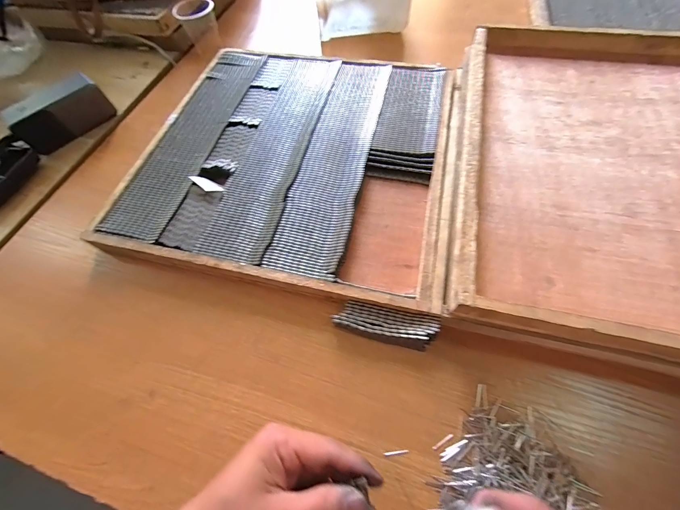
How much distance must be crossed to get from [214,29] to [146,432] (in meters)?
0.63

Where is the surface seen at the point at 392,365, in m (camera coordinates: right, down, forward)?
(0.052, 0.108, 0.282)

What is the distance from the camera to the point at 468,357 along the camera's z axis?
27.8 cm

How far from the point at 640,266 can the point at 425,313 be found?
0.18 metres

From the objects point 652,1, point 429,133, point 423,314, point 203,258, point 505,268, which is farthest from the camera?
point 652,1

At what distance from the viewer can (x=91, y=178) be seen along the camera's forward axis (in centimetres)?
43.2

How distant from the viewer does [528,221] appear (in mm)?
266

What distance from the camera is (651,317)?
8.73 inches

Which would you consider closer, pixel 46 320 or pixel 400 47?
pixel 46 320

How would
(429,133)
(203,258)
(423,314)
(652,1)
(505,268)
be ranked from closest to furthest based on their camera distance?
(505,268) < (423,314) < (203,258) < (429,133) < (652,1)

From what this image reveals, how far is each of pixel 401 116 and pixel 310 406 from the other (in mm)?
378

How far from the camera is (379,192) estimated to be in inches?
14.52

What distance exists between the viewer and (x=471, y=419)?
254 mm

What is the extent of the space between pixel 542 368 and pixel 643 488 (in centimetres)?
10.1

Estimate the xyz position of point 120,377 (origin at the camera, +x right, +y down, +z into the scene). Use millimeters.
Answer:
(-221, 124, 291)

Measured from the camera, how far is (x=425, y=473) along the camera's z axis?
0.24 m

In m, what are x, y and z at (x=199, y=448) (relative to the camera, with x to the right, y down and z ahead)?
(-0.128, 0.176, 0.263)

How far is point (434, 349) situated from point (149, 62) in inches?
26.83

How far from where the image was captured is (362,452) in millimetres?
250

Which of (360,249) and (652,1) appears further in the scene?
(652,1)

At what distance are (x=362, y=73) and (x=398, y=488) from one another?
52.3 centimetres

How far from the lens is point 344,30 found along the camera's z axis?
0.51 m

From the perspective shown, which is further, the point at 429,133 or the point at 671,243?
the point at 429,133
